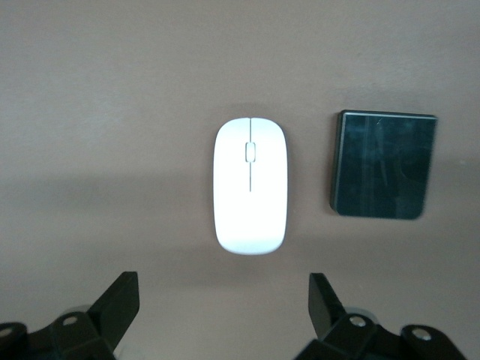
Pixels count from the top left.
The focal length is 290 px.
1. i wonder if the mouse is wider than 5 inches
no
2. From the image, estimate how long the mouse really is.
4.3 inches
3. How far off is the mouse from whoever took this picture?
8.8 inches
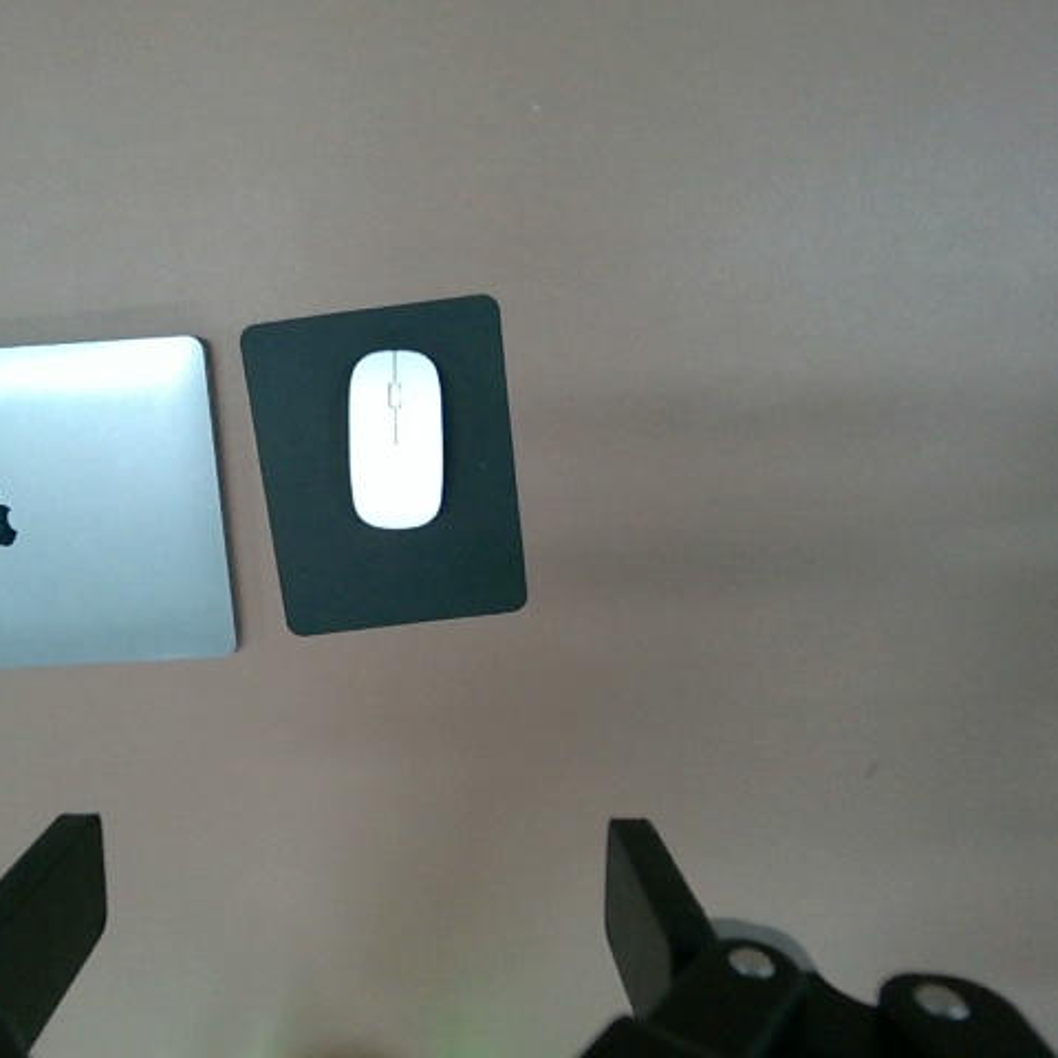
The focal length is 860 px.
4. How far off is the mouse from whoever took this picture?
20.6 inches
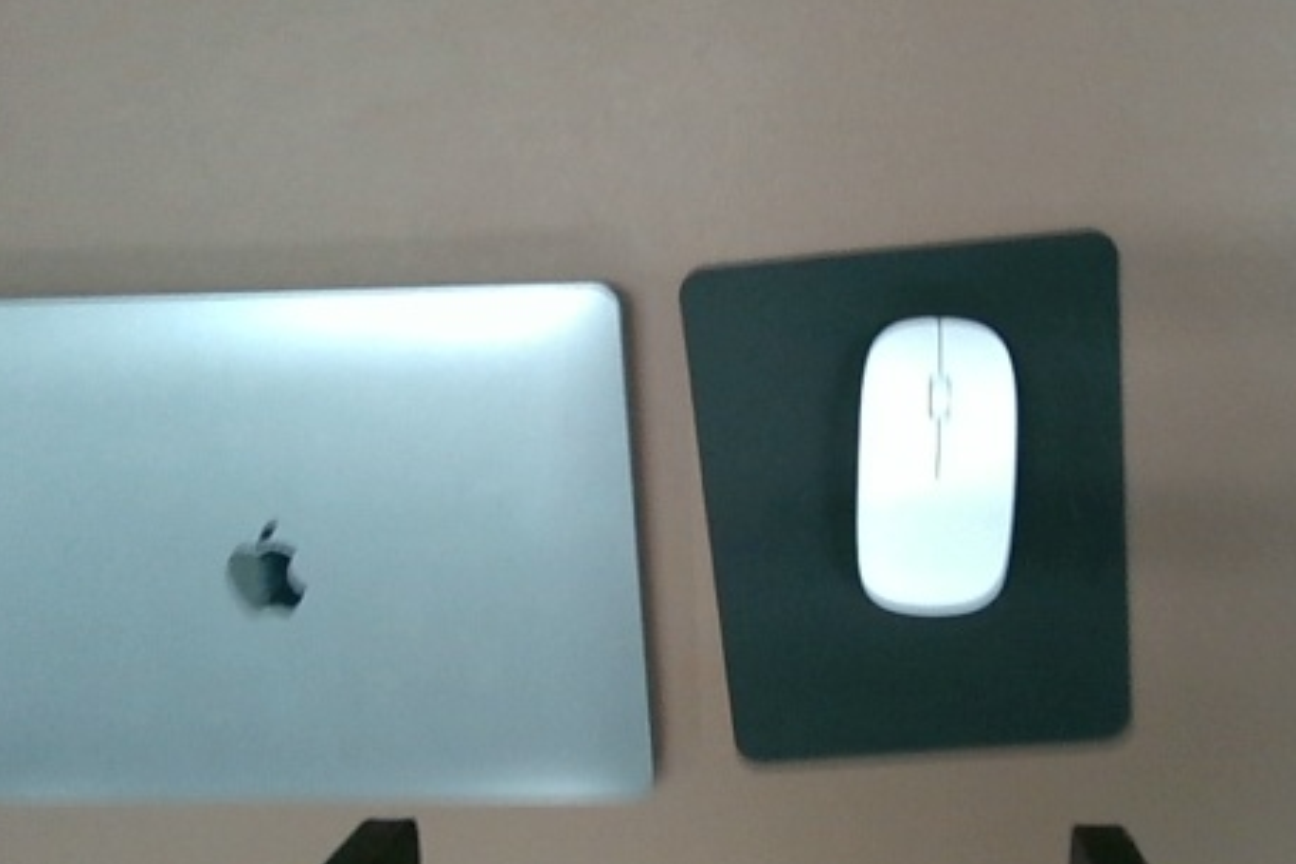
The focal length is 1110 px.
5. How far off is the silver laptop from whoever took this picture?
17.2 inches
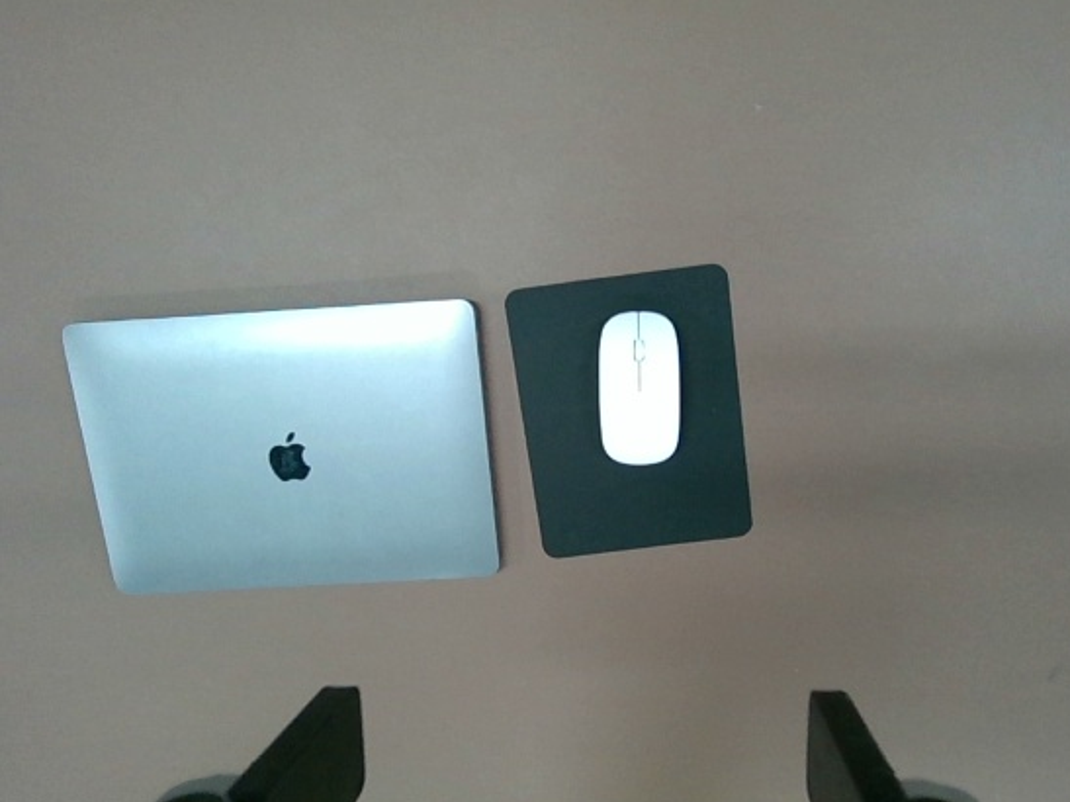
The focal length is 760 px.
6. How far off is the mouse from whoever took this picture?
21.4 inches
